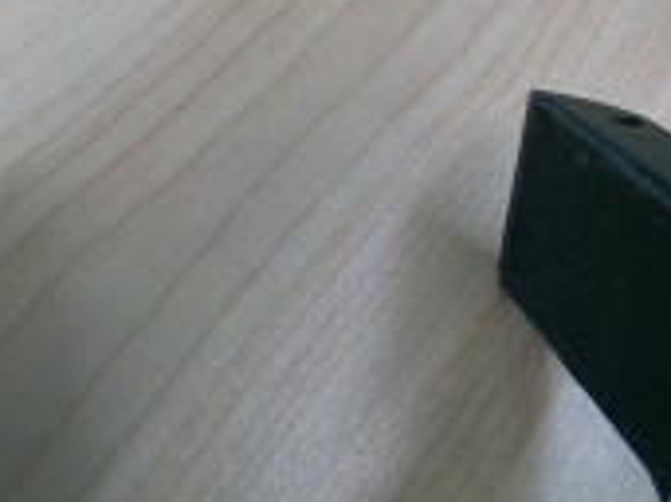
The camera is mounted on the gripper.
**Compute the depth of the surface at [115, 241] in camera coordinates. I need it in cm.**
10.3 centimeters.

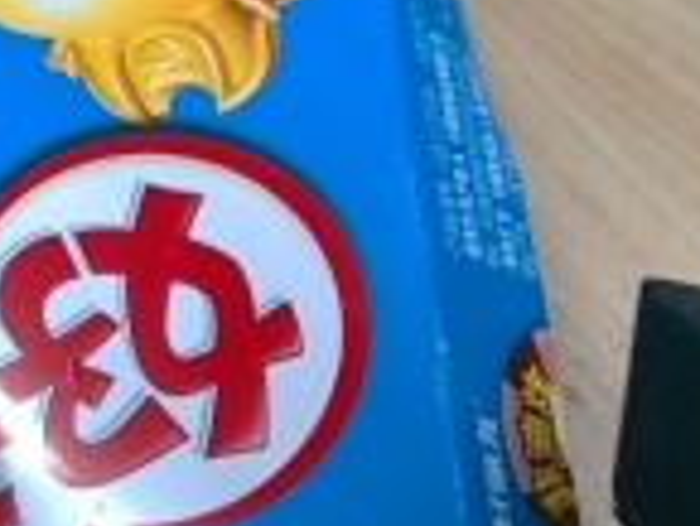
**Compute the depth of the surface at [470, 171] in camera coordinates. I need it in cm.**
11.7 centimeters.

